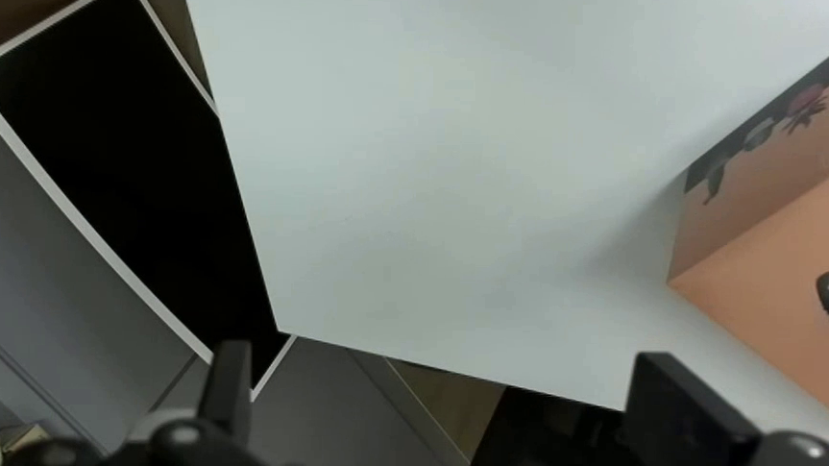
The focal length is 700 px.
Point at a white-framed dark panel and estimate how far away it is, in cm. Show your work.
Pixel: (114, 164)
Edges: (40, 22), (273, 370)
Span in pixels = √((273 − 40)² + (370 − 22)²) = 419 px
Actual span ≈ 80.0 cm
Distance from the camera = focal length × actual span ÷ span in pixels = 700 × 80.0 ÷ 419 = 133.7 cm
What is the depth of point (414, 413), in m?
2.034
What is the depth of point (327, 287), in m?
0.718
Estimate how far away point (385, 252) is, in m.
0.645
